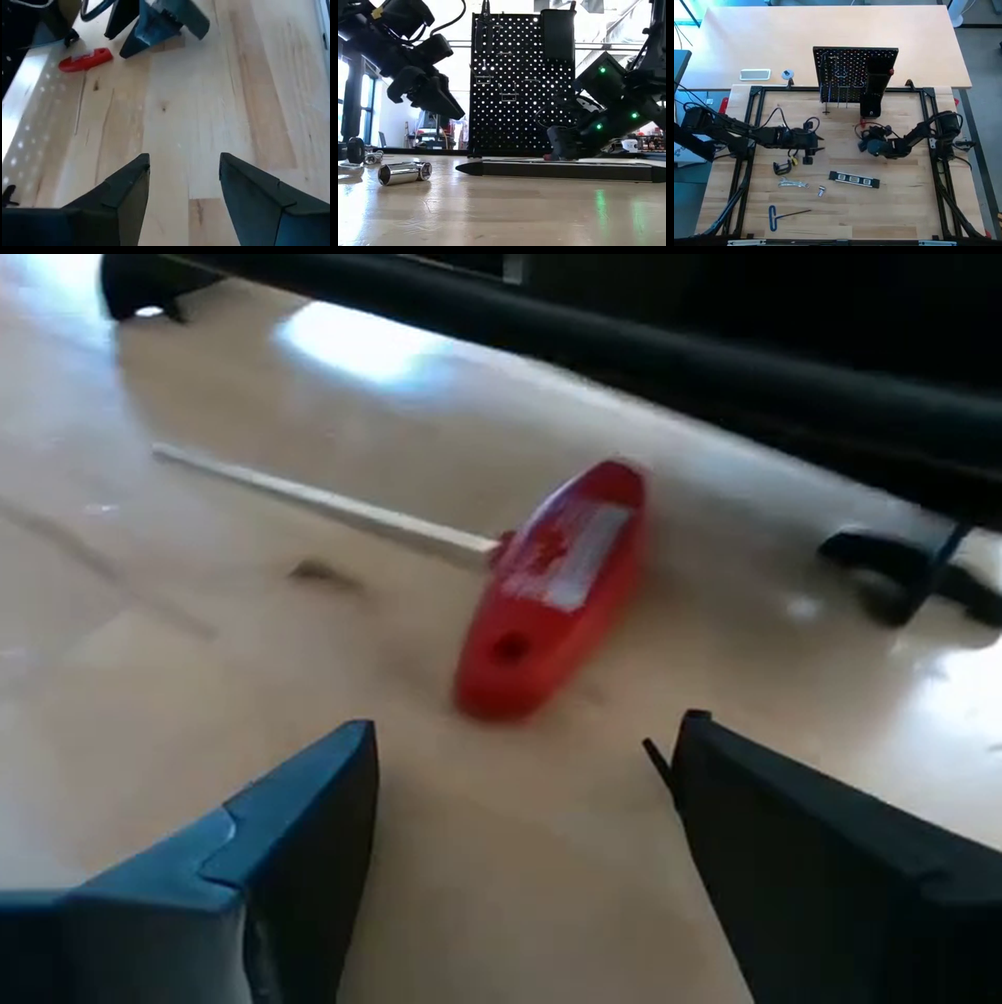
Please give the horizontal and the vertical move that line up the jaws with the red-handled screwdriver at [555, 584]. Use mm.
Right 7 mm, up 18 mm.
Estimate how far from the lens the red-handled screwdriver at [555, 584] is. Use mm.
132 mm.
